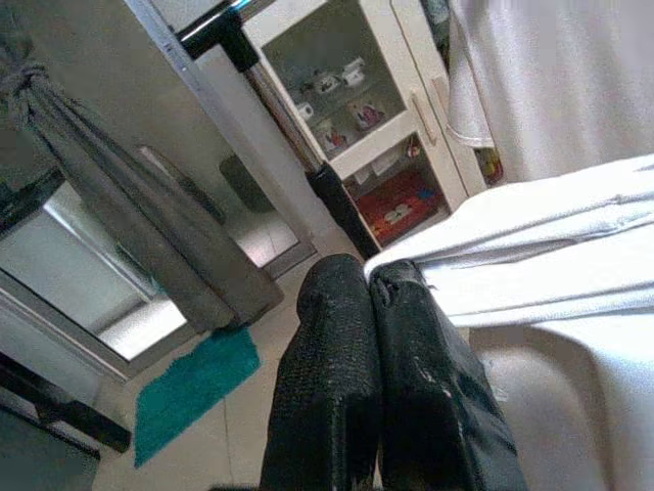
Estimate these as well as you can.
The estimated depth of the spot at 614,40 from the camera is 0.490 meters.
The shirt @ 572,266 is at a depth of 0.093 meters.
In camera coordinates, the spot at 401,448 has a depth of 0.060 meters.
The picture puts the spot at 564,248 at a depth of 0.094 meters.
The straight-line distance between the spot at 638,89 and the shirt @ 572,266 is 0.576 meters.
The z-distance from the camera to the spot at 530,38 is 0.516 meters.
